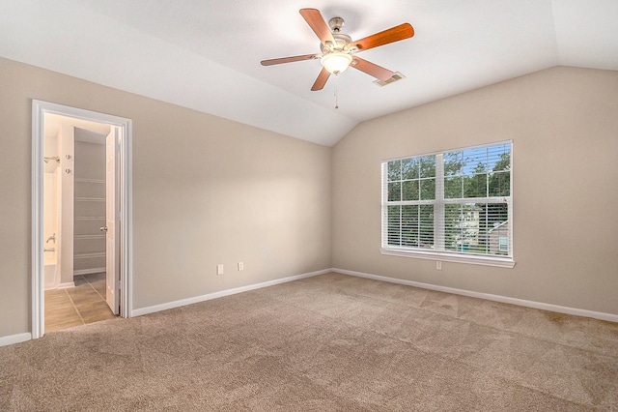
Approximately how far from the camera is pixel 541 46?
3.05m

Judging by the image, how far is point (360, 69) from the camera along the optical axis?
2660 mm

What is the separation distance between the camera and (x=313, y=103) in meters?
4.60

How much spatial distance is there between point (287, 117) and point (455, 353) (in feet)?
12.3

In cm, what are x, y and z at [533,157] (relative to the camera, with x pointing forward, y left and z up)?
(367, -275, 60)

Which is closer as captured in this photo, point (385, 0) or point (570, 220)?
point (385, 0)

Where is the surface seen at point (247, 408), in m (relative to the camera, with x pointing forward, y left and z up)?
(1.81, 0.37, -1.22)

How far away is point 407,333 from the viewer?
293cm

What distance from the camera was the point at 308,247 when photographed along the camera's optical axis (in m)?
5.50

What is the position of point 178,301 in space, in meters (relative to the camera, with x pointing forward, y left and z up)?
(3.74, 1.63, -1.19)

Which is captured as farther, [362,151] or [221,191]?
[362,151]

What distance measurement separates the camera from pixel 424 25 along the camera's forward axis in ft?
8.81

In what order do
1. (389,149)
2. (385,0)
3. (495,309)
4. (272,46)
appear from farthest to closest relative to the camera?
1. (389,149)
2. (495,309)
3. (272,46)
4. (385,0)

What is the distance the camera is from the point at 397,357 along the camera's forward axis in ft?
8.04

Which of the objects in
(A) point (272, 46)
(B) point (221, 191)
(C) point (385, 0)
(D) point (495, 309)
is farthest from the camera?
(B) point (221, 191)

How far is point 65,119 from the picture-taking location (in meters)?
4.68

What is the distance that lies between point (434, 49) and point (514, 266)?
278 cm

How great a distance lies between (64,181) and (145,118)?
9.14 ft

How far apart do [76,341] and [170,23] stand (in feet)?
9.77

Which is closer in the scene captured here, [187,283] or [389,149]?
[187,283]

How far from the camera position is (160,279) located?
11.8 ft

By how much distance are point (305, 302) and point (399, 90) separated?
122 inches

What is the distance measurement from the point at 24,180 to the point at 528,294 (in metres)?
5.53
